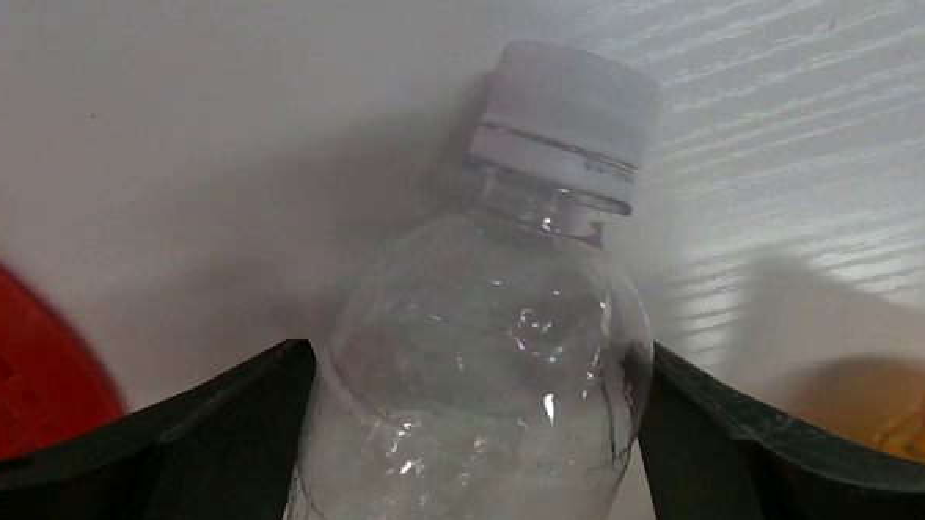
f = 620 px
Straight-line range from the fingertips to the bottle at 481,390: 24 mm.
